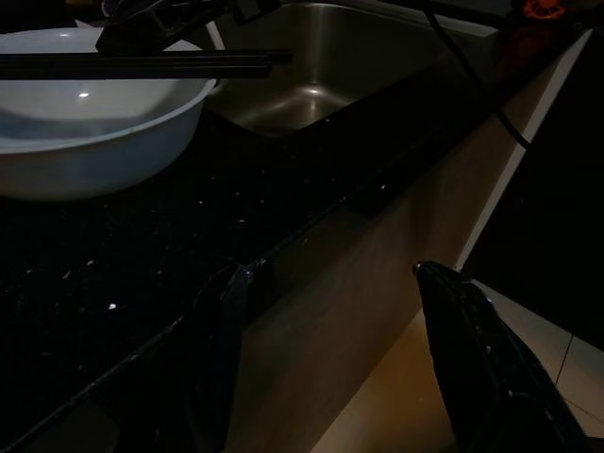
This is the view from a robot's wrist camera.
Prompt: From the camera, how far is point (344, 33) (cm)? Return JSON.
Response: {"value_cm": 65}

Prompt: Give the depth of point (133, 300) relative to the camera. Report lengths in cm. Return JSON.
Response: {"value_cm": 14}

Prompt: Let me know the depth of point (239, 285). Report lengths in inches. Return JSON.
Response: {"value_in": 4}

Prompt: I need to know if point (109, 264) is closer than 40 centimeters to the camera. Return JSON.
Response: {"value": true}

